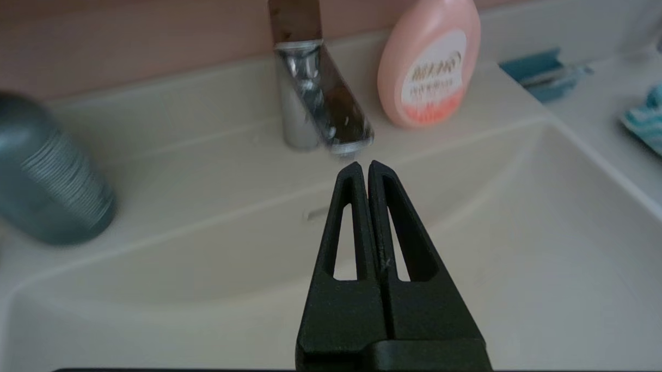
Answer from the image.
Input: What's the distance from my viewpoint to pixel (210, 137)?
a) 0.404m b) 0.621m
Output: a)
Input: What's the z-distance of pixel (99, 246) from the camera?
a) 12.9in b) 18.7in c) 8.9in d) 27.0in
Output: a)
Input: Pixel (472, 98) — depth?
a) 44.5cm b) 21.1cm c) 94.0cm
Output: a)
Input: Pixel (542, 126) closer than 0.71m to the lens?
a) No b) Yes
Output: b)
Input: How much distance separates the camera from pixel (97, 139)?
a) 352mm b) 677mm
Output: a)
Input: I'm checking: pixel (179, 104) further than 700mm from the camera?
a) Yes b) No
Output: b)
